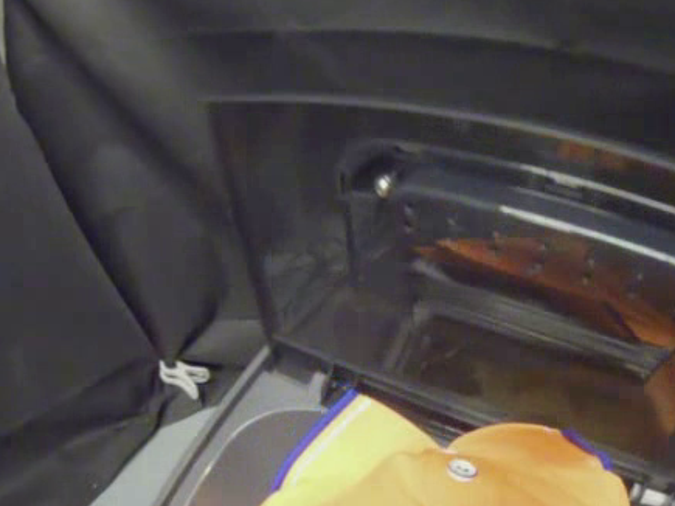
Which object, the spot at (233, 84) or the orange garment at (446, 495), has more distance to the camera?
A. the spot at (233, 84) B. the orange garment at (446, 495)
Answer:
A. the spot at (233, 84)
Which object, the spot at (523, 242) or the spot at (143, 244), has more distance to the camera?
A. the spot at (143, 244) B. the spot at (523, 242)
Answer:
A. the spot at (143, 244)
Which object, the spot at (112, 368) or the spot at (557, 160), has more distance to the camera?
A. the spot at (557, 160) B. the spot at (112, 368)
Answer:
B. the spot at (112, 368)
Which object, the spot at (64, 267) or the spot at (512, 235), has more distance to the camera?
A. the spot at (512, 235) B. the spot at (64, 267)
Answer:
B. the spot at (64, 267)
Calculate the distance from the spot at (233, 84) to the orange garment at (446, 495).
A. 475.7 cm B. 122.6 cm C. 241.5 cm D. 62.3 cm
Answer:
D. 62.3 cm
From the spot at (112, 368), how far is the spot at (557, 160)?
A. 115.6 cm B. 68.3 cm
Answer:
A. 115.6 cm
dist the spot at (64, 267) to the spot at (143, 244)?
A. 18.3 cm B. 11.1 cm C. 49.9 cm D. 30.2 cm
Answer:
A. 18.3 cm
